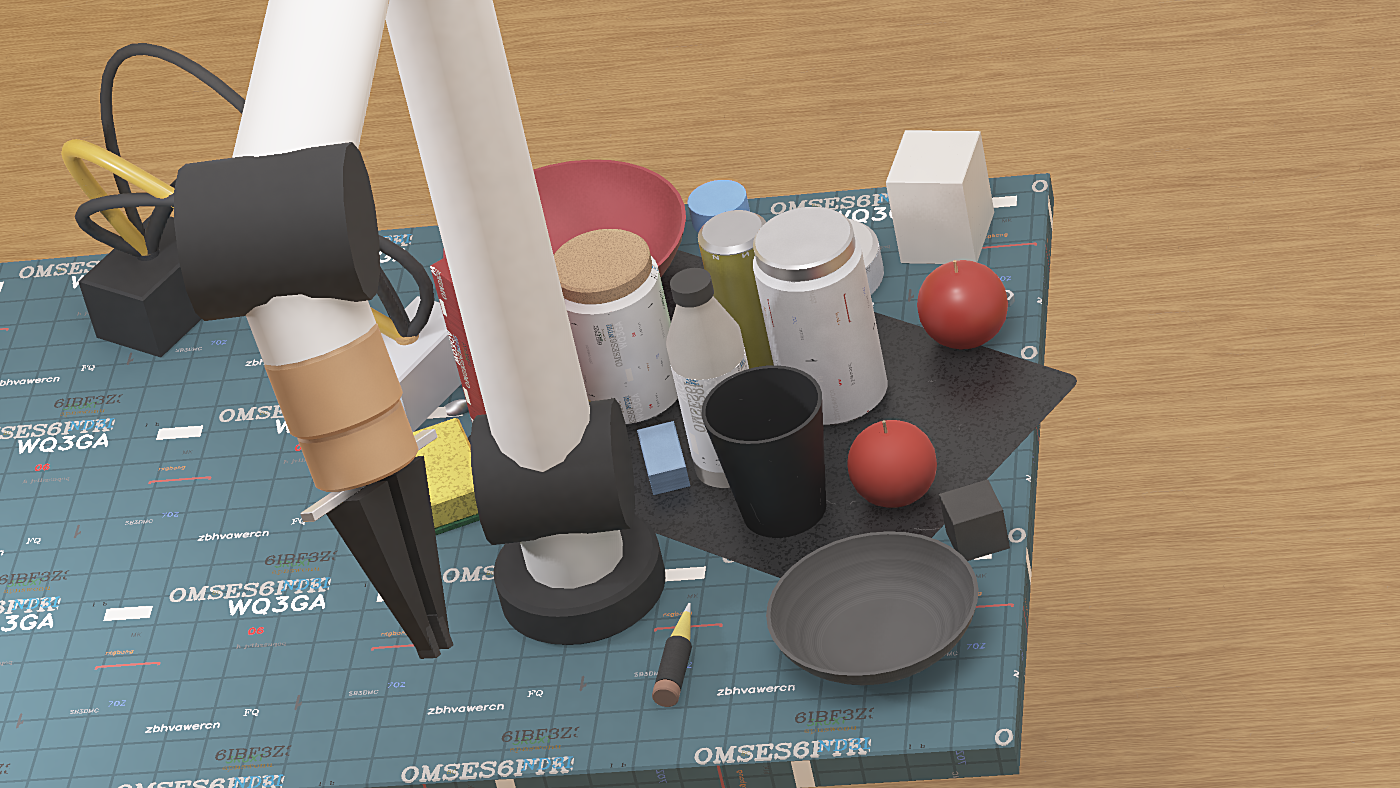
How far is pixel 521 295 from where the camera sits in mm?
3133

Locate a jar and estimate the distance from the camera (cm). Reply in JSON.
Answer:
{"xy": [618, 321], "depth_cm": 340.9}

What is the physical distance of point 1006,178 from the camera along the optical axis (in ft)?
11.93

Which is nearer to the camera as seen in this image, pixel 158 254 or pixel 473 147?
pixel 473 147

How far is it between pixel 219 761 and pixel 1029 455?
2.066ft

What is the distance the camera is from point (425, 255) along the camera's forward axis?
12.121 feet

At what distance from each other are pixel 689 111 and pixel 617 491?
1787mm

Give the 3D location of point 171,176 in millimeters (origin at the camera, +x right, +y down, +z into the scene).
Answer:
(-580, -239, 5044)

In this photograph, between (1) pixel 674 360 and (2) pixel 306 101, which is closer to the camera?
(2) pixel 306 101

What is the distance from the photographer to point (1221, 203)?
4670 mm

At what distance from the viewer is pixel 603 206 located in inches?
144.31

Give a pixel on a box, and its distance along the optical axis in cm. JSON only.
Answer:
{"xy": [940, 196], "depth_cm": 352.0}

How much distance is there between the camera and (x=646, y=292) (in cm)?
341.3

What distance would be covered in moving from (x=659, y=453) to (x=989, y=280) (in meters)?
0.28

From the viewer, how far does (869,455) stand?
331.3 centimetres

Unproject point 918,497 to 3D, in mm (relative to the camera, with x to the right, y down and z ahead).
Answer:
(158, 75, 3329)

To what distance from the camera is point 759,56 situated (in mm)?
5023

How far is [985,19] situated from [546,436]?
189.7 centimetres

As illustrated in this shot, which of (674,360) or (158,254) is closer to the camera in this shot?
(674,360)
